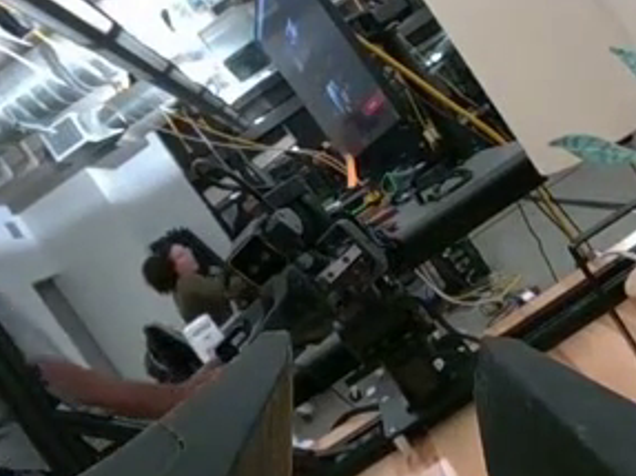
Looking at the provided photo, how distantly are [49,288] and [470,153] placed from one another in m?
3.996

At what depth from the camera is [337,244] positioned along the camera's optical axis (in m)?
0.625

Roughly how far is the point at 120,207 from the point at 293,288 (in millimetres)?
4682

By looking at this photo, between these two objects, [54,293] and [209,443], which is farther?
[54,293]

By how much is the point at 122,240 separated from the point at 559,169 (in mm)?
4700

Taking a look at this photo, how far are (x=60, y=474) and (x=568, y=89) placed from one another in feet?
2.078

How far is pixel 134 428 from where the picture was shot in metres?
0.788

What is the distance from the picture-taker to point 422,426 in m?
0.760

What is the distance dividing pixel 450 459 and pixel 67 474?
1.322 ft

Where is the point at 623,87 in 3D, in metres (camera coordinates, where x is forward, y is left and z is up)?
(0.578, -0.248, 0.122)

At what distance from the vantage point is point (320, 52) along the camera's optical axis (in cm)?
134.3

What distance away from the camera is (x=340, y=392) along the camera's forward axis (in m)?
1.156

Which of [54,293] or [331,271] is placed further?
[54,293]

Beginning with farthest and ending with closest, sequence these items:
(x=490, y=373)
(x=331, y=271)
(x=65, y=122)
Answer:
1. (x=65, y=122)
2. (x=331, y=271)
3. (x=490, y=373)

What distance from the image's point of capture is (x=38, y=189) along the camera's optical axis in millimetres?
4898

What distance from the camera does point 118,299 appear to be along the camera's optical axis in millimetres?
5051

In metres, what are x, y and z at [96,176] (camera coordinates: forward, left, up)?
(5.040, 1.547, 0.433)

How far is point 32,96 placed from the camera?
4495mm

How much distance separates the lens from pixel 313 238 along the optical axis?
68.1 cm

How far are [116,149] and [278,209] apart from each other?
437.9cm

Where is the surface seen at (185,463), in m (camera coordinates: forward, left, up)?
(0.066, 0.012, -0.021)

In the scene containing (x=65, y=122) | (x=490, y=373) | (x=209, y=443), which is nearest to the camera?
(x=209, y=443)
